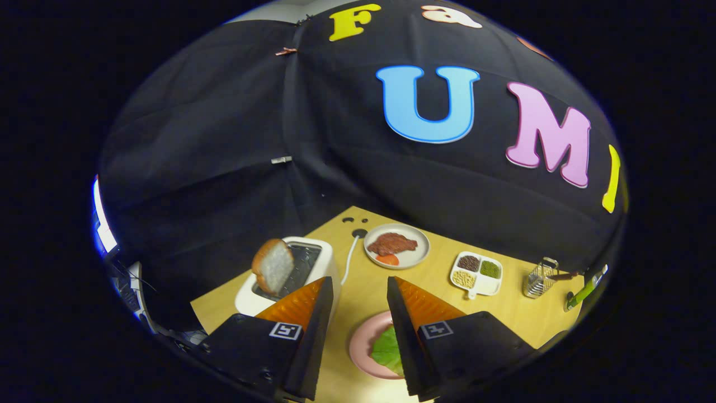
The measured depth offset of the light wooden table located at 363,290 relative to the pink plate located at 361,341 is 15.4 cm.
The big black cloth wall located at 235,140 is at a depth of 60.3 cm.
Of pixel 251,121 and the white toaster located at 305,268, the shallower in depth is the white toaster located at 305,268.
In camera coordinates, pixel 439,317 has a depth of 8.0 cm.
